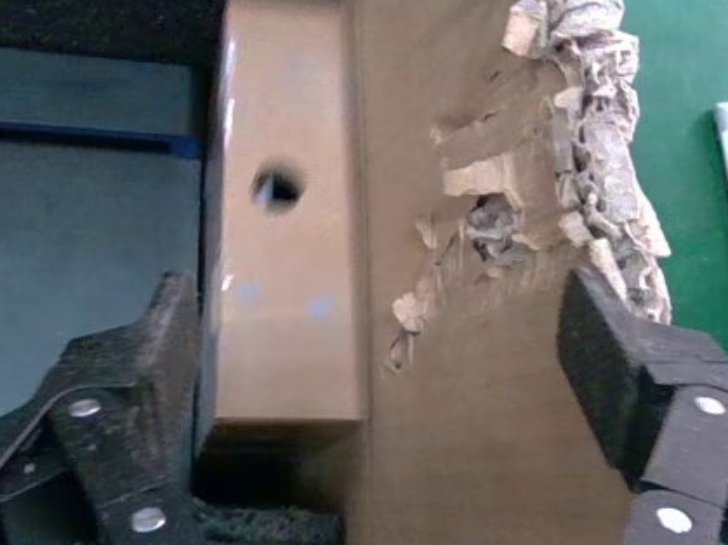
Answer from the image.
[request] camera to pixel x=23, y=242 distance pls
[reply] 374 millimeters
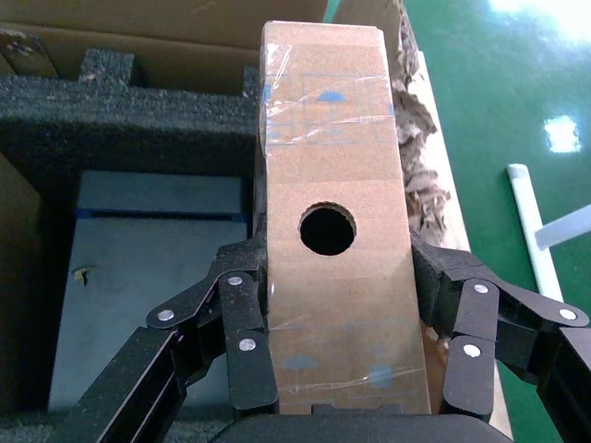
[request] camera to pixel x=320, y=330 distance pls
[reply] 127 millimeters
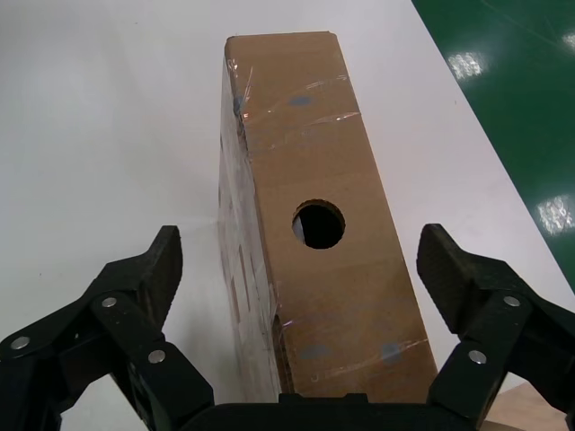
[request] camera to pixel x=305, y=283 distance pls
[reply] 129 millimeters
